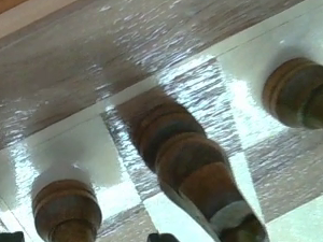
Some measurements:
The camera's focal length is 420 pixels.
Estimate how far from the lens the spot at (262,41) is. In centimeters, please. 10.5 centimeters
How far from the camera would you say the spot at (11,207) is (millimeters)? 101 millimeters
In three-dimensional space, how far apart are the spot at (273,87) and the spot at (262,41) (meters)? 0.012 meters
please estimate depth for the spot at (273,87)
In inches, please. 4.3 inches
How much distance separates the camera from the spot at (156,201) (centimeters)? 11.7 centimeters
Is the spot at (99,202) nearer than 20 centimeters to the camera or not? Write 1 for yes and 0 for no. 1
